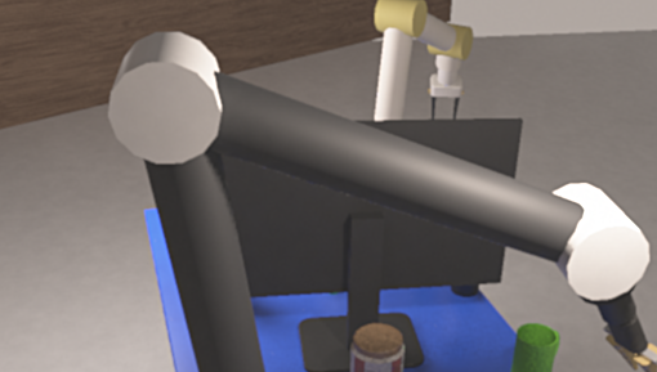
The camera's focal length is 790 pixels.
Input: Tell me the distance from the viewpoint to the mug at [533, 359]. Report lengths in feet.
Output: 4.2 ft
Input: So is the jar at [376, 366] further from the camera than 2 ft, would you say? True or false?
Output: true
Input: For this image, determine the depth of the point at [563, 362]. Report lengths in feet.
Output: 8.1 ft
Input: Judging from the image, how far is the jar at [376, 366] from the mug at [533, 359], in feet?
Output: 0.9 ft
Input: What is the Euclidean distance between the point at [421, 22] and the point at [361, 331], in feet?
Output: 2.5 ft
